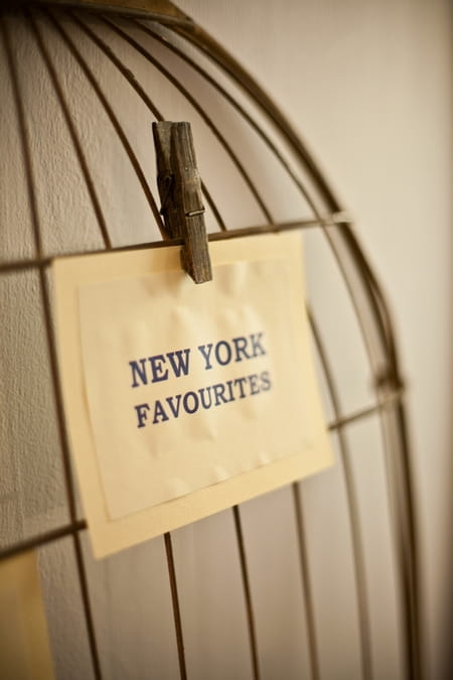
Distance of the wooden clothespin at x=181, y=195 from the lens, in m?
approx. 0.360 metres
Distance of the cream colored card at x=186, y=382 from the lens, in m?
approx. 0.375 metres
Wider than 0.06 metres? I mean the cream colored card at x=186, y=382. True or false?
true
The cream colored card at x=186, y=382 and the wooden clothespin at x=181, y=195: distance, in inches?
approx. 3.1 inches
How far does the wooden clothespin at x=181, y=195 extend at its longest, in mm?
approx. 69 millimetres
